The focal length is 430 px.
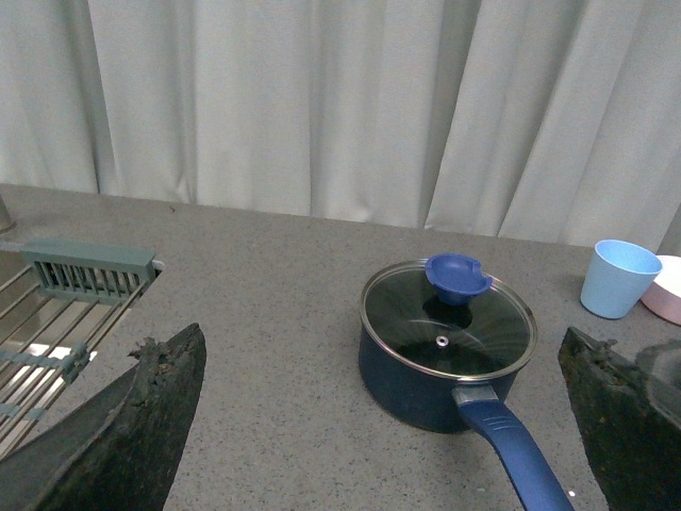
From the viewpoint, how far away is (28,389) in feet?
1.56

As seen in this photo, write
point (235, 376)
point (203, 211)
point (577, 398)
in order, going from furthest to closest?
point (203, 211)
point (235, 376)
point (577, 398)

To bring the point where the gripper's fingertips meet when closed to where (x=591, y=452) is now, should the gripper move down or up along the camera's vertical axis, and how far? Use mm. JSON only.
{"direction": "down", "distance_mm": 21}

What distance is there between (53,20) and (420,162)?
57.8 cm

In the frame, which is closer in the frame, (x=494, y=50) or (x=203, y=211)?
(x=494, y=50)

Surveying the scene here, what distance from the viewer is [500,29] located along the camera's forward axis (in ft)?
1.75

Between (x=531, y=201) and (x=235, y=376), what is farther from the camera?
(x=531, y=201)

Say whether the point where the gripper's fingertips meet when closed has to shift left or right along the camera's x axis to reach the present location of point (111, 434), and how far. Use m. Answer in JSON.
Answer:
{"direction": "left", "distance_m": 0.046}

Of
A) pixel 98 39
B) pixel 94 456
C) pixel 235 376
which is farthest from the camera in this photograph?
pixel 98 39

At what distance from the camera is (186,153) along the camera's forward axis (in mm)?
720

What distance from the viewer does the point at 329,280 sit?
0.59 metres

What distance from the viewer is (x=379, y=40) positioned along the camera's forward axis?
573mm

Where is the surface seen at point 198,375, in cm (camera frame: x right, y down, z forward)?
(-3.1, 2.5, 9.4)

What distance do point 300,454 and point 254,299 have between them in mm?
225

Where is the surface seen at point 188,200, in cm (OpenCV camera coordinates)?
(-27.2, -11.1, 76.3)

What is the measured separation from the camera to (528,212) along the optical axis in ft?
2.24

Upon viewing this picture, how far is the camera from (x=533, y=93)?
23.51 inches

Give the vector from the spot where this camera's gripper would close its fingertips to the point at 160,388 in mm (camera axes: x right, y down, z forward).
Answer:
(-43, 4, -25)

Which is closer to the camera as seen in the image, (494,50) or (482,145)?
(494,50)

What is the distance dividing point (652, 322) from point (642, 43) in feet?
1.19

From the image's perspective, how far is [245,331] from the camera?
0.49 meters

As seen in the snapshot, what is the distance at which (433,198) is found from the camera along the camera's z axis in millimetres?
684

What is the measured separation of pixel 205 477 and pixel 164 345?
0.31m

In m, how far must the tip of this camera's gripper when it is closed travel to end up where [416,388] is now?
0.28

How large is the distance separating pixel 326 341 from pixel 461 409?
19.3cm

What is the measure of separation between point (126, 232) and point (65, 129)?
0.22 metres

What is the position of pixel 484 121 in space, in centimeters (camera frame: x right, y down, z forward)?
(20.7, -20.0, 60.4)
